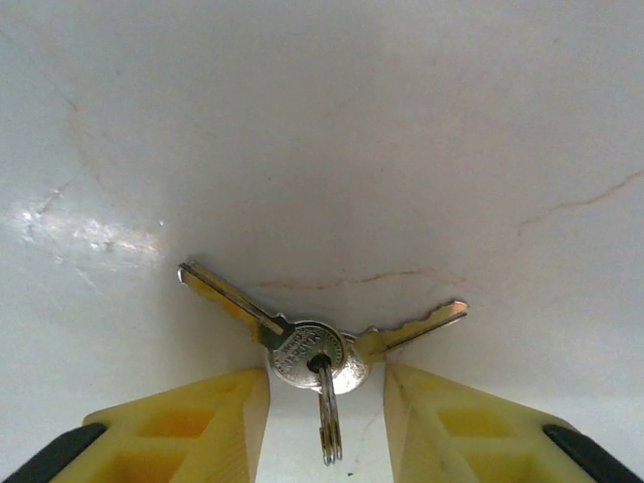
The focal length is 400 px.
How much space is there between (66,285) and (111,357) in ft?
0.06

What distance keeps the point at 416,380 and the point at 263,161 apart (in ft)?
0.18

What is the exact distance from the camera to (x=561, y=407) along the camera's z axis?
104 mm

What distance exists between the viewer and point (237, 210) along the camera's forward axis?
0.246 feet

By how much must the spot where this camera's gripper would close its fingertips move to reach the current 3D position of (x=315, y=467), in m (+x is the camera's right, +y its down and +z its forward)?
(-0.003, 0.028, 0.013)

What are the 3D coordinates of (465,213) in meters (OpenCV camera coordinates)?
(0.029, -0.005, 0.079)

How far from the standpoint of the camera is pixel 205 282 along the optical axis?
0.08 metres

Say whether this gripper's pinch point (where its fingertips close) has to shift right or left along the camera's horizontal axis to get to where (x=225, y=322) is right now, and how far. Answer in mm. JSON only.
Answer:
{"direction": "left", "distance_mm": 22}

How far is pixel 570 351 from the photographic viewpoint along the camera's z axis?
9.6 cm

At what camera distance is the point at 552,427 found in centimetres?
6.4

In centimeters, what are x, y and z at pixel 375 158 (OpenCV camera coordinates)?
(1.1, -1.5, 7.3)

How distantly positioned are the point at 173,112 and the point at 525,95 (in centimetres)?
6.2

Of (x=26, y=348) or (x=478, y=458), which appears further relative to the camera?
(x=26, y=348)

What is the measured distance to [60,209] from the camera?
0.07 m

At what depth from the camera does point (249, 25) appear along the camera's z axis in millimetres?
62

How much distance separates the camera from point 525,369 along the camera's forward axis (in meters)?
0.10

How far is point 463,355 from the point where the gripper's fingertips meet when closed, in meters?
0.03

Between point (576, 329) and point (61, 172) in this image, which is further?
point (576, 329)

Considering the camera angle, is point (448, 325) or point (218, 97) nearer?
point (218, 97)

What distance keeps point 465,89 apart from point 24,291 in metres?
0.09

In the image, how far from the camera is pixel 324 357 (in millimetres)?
87

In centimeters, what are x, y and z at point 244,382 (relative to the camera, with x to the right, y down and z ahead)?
(-1.5, 2.9, 8.0)

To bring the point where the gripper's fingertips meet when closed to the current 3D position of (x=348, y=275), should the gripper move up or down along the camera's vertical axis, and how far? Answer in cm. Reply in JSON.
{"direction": "up", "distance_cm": 2.7}

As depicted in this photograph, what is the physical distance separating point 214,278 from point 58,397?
50 mm

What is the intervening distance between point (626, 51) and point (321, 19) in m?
0.05
